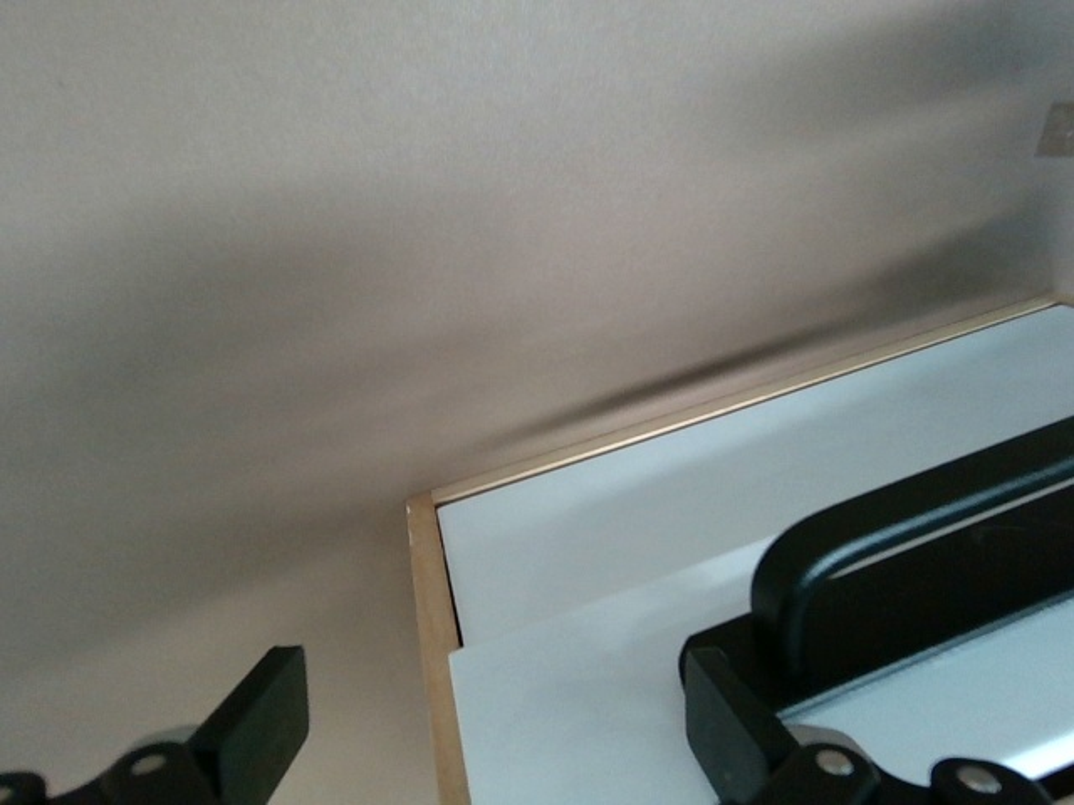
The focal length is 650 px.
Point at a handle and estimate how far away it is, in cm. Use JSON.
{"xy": [844, 535], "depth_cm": 13.9}
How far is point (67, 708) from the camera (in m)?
0.283
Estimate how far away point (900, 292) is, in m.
0.308
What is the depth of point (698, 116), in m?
0.248
